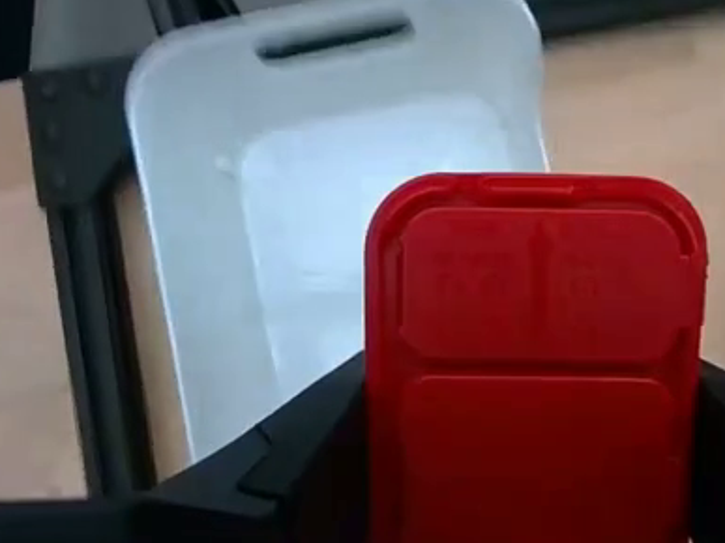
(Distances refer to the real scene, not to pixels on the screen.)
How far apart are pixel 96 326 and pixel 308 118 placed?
0.13 metres

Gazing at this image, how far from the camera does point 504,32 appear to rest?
0.698 feet

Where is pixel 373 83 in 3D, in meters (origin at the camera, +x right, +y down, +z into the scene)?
(0.006, -0.079, 0.257)

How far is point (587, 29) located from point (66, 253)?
251 millimetres

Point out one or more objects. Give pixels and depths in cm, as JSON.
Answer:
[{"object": "red tin", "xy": [536, 386], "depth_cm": 7.8}]

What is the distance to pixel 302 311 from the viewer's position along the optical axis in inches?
10.99

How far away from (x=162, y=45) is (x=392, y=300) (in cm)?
16.7

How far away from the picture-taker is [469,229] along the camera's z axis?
7.9 cm

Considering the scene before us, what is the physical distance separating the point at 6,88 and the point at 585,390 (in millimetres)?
326

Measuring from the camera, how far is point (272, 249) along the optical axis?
0.929 ft

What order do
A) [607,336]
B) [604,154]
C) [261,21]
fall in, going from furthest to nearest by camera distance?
[604,154] → [261,21] → [607,336]

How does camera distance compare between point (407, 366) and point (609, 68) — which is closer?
point (407, 366)

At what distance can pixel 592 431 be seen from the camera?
3.03 inches

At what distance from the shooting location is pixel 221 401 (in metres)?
0.21

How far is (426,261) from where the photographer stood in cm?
8.0

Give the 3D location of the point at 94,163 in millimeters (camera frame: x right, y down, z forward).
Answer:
(-112, -46, 278)

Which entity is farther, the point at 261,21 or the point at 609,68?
the point at 609,68

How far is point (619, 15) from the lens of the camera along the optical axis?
264mm
